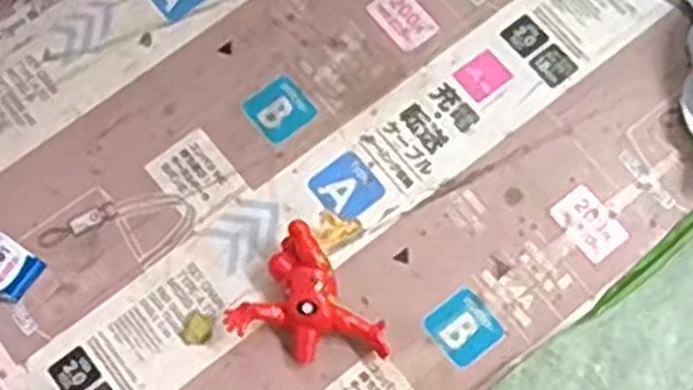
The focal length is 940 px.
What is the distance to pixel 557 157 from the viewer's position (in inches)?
12.63

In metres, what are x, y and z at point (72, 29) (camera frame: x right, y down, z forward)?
(-0.097, -0.058, 0.328)

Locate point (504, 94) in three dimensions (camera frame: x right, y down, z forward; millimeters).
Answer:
(54, -34, 327)

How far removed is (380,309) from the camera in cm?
30.0

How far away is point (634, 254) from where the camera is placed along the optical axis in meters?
0.311

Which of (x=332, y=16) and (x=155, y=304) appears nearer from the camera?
(x=155, y=304)

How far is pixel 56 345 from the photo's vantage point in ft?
0.958

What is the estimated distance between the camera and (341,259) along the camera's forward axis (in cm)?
30.5

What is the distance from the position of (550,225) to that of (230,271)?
4.19 inches

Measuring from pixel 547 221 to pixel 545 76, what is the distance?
0.053m

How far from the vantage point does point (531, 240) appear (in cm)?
31.2

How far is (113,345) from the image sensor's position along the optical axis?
293 millimetres

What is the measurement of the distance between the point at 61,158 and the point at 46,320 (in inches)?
2.20

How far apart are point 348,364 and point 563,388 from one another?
67 mm

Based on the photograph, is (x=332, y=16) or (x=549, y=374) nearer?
(x=549, y=374)

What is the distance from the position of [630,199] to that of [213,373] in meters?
0.149

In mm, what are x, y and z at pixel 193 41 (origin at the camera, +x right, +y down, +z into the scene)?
(-54, -54, 330)

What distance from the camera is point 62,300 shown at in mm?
297

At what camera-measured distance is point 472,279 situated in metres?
0.306

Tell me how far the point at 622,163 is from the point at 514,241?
4.7 centimetres
